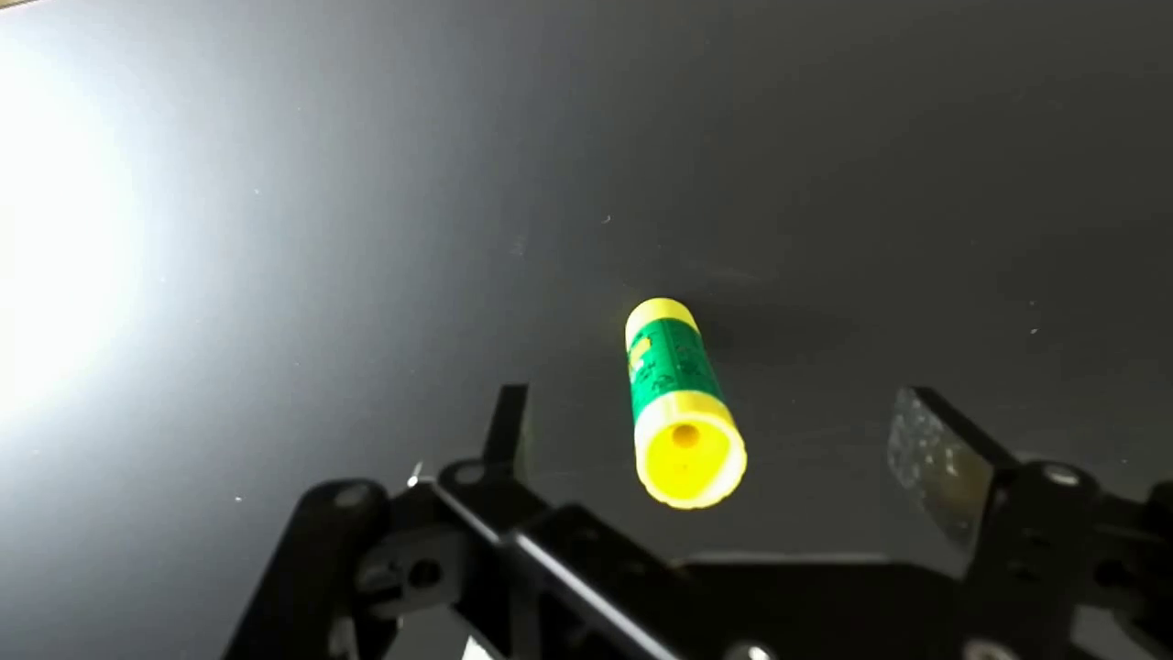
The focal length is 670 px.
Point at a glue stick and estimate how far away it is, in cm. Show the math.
Location: (690, 445)
Opposite edges: (633, 407), (722, 399)
Span in the image = sqrt((722 - 633)^2 + (407 - 399)^2) = 89 px
Physical span: about 3.0 cm
Distance from the camera = focal length * physical span / span in the image = 670 * 3.0 / 89 = 22.6 cm
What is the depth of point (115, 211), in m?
0.29
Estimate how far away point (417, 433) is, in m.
0.32
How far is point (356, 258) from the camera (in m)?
0.29
